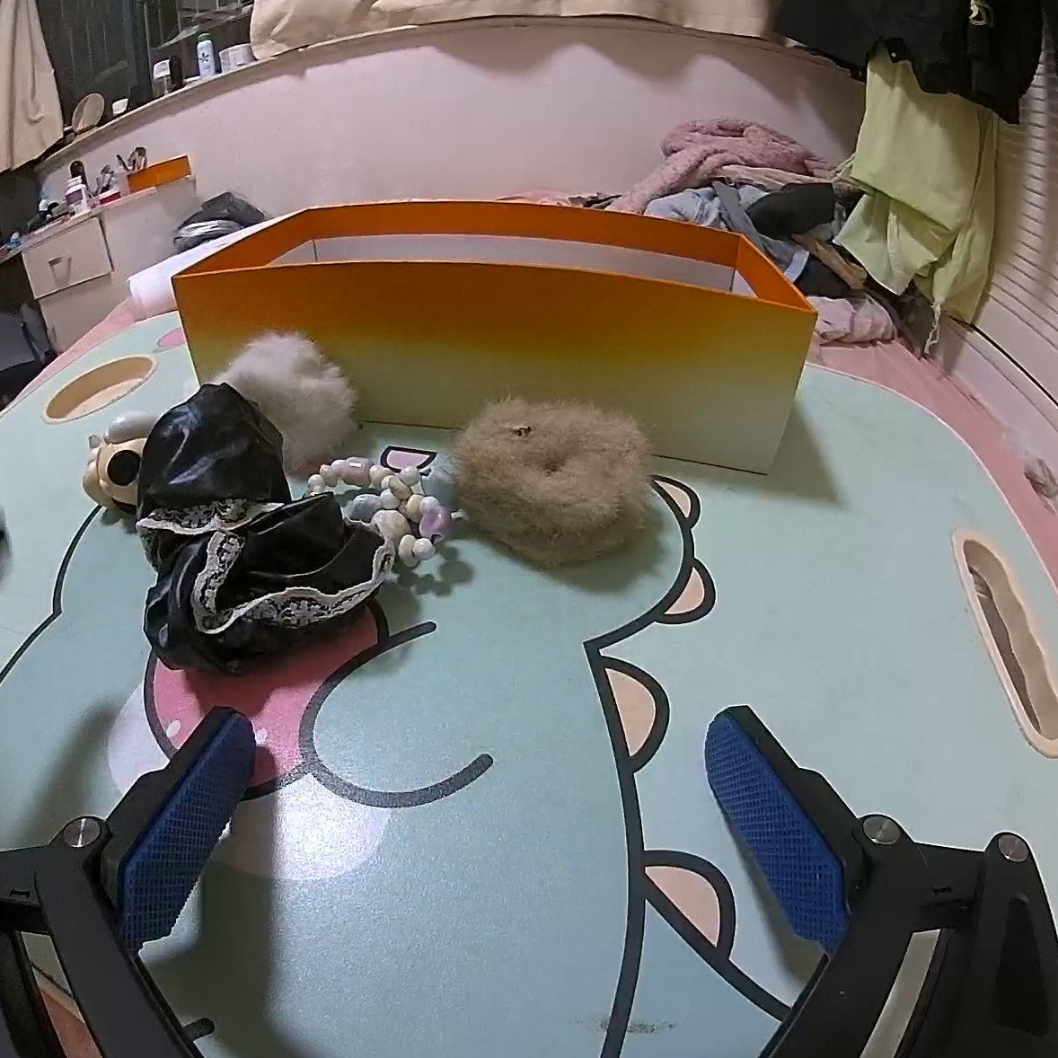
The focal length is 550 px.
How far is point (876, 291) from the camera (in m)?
0.753
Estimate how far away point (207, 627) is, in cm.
12.3
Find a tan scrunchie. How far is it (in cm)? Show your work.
Position in the image: (552, 487)
Opposite edges: (451, 480), (651, 486)
Size in pixels = sqrt((651 - 451)^2 + (486 - 480)^2) = 200 px
Real size ≈ 6.1 cm
Distance = focal length * real size / size in pixels = 550 * 6.1 / 200 = 16.8 cm
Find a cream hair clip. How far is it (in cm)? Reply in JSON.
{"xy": [117, 469], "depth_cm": 17.1}
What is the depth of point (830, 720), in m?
0.125
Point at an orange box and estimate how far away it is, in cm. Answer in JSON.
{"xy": [480, 352], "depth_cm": 18.7}
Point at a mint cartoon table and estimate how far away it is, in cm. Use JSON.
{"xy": [480, 927], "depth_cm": 9.8}
